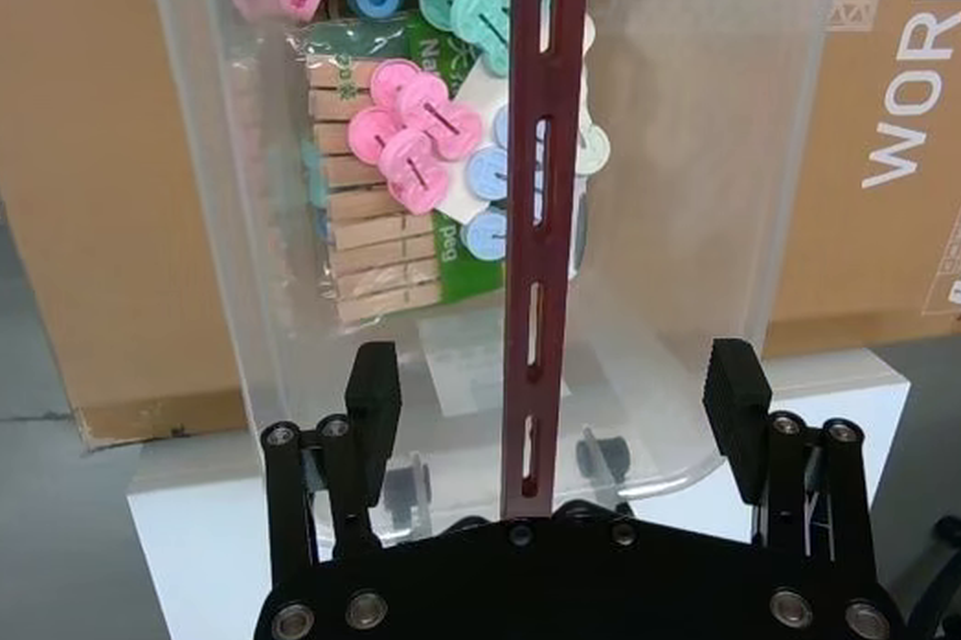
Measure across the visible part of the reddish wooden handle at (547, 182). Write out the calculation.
True span ≈ 1.9 cm
Endpoints: (508, 181), (574, 183)
Span in the image = sqrt((574 - 508)^2 + (183 - 181)^2) = 66 px
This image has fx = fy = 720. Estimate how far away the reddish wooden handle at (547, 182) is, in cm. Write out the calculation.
Distance from the camera = focal length * true span / span in the image = 720 * 1.9 / 66 = 20.7 cm
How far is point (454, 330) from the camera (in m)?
0.37
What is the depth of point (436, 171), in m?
0.32
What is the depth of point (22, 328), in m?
0.87
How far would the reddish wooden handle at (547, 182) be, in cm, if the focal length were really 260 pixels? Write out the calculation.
Distance from the camera = focal length * true span / span in the image = 260 * 1.9 / 66 = 7.5 cm
